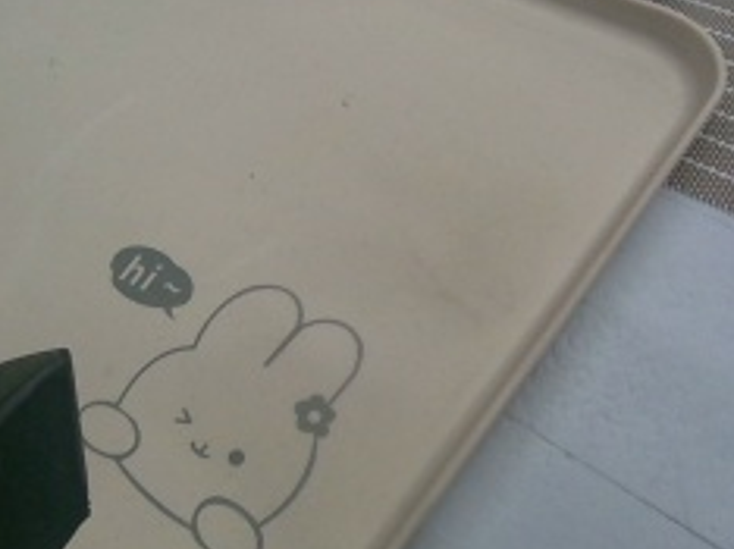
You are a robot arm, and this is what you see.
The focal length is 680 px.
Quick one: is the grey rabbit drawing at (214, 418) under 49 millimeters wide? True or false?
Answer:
False.
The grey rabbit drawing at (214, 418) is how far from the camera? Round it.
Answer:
Roughly 19 centimeters.
